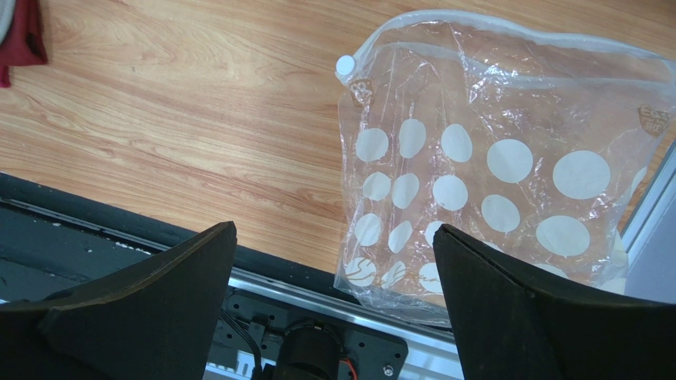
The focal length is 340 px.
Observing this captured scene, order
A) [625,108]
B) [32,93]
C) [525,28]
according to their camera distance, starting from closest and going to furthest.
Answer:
[625,108]
[525,28]
[32,93]

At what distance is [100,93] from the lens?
330 millimetres

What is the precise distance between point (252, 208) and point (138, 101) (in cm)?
15.1

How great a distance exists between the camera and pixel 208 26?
0.998 feet

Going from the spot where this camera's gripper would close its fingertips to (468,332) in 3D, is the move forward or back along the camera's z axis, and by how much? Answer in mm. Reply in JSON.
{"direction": "back", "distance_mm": 40}

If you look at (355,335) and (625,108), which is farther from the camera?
(355,335)

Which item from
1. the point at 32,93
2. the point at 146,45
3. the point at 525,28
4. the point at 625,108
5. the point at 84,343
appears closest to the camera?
the point at 84,343

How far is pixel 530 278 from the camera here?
8.4cm

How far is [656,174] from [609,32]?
13.5cm

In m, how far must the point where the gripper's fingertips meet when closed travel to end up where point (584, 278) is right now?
0.201

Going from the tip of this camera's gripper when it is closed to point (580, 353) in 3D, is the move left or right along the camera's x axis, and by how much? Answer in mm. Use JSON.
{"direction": "right", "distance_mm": 45}

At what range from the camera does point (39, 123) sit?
1.129ft

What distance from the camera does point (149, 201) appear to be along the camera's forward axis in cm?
35.6

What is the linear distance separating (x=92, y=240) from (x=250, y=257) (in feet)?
0.585

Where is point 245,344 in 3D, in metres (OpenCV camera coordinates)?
(-0.099, 0.176, 0.383)

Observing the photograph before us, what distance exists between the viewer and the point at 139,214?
36.1 cm

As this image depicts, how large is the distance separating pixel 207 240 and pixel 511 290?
9.5 centimetres

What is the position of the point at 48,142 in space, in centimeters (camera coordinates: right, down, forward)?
(-29.5, -4.8, 34.9)

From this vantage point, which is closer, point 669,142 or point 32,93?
point 669,142

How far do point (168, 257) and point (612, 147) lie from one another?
255 mm

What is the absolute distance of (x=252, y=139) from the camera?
1.074 ft

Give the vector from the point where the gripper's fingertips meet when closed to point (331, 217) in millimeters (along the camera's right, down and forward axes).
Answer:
(-1, 11, 191)

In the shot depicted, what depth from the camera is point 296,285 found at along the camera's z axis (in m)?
0.374

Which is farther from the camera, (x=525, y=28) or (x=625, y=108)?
(x=525, y=28)

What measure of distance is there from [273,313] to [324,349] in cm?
7.4

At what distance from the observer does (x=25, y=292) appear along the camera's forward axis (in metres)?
0.394

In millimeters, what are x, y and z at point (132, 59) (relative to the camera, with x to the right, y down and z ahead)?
(-189, -122, 318)
